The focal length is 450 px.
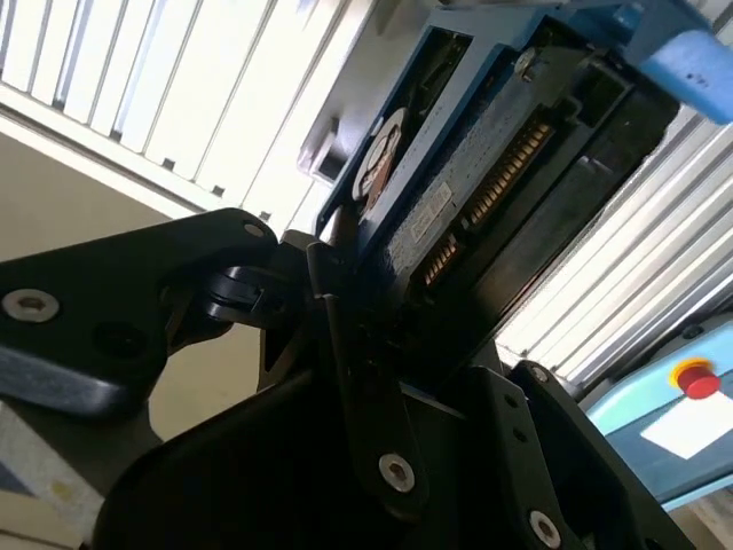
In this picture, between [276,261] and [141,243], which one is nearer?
[141,243]

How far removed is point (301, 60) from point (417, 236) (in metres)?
0.246

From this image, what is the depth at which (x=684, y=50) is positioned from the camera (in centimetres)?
6.9

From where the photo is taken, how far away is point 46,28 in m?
0.292

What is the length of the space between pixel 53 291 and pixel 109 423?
2.1 cm

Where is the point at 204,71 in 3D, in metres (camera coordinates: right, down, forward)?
(-0.111, -0.142, 0.306)

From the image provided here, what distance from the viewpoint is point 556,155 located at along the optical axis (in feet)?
0.277

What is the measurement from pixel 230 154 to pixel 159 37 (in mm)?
85

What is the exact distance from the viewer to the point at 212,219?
10.0 cm

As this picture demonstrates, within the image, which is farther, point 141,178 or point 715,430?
point 715,430

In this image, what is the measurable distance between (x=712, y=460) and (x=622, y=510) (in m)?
0.526

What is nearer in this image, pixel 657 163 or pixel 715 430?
pixel 657 163

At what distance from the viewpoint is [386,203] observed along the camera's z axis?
12.8cm

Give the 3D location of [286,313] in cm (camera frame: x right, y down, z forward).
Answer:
(-1.9, 0.8, 10.6)

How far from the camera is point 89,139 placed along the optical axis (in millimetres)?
329

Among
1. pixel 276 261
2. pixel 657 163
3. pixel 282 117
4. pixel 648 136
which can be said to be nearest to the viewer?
pixel 648 136

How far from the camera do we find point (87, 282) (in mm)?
70

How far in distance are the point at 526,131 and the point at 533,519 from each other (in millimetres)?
68

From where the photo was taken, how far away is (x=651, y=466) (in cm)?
47.8

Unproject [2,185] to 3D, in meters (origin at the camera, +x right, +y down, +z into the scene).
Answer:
(-0.281, -0.072, 0.346)

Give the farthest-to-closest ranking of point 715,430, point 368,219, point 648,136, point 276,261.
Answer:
point 715,430
point 368,219
point 276,261
point 648,136

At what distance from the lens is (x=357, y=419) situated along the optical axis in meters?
0.068

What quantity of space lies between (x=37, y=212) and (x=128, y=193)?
80 mm
